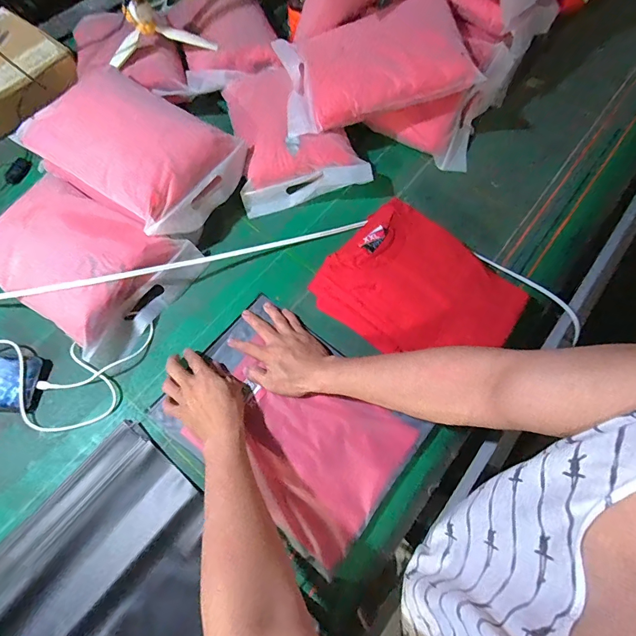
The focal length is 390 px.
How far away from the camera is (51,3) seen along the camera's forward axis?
3.552 feet

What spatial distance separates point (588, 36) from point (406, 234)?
0.80 m

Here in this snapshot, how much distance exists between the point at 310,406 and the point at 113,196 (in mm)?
442

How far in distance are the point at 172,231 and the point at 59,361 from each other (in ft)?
0.87

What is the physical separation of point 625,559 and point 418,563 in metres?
0.26

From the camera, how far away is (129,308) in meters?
0.60

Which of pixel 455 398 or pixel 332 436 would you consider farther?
pixel 332 436

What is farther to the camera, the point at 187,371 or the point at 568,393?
the point at 187,371

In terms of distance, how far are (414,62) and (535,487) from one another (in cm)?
66.8

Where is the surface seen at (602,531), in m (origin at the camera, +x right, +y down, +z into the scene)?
(0.182, 0.136, 0.246)

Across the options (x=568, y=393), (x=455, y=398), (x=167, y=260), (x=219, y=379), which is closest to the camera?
(x=568, y=393)

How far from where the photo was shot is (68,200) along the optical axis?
610 millimetres

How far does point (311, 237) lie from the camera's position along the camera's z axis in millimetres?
688

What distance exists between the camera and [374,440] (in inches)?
21.67

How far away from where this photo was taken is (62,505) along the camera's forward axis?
528 mm

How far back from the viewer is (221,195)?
0.66m

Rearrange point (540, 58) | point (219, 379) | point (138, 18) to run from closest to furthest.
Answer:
point (219, 379) < point (138, 18) < point (540, 58)

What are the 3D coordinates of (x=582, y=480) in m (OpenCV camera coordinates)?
(0.189, 0.116, 0.275)

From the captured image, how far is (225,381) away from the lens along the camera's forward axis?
54.2 cm

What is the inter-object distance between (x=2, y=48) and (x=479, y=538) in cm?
112.8

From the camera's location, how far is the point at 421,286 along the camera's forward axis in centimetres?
57.8

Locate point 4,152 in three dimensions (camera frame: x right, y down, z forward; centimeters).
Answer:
(-60.0, -31.6, 73.8)

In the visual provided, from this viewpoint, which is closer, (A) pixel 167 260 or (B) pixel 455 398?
(B) pixel 455 398
